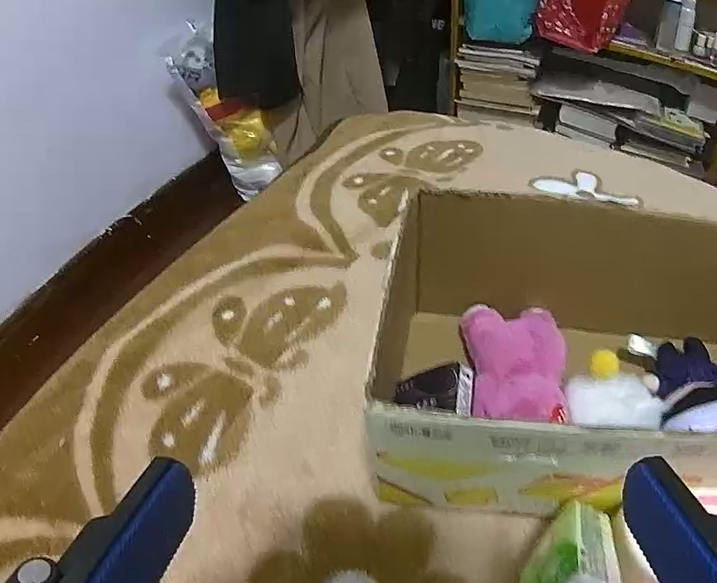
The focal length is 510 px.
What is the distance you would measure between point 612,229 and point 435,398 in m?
0.144

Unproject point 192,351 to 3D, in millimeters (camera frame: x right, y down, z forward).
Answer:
(-127, 44, 373)

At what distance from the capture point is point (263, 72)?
3.487 ft

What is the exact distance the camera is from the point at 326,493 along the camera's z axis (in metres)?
0.276

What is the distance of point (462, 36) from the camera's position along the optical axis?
3.517 feet

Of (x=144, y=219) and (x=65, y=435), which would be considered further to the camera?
(x=144, y=219)

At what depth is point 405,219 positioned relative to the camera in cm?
26.7

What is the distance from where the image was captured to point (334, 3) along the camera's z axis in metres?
1.027

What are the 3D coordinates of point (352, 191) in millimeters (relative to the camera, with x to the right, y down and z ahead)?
(-7, -103, 523)

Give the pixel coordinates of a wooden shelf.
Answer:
(680,62)

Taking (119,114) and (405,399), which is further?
(119,114)

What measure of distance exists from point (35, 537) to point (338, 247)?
1.124ft

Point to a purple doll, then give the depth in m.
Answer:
[706, 395], 0.237 m

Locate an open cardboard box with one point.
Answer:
[607, 466]

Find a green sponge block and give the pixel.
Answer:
[562, 569]

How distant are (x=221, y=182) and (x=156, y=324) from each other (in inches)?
43.08

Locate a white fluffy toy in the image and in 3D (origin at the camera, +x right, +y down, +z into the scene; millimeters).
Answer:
(611, 400), at (135, 58, 245)

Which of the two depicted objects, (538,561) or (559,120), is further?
(559,120)

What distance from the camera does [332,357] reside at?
0.346 m

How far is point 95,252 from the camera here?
111.8cm

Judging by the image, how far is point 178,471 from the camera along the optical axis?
0.099 metres

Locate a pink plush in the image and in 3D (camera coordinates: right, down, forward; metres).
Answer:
[512, 367], at (0.087, 0.042, 0.276)

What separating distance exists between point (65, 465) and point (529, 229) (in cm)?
34.7
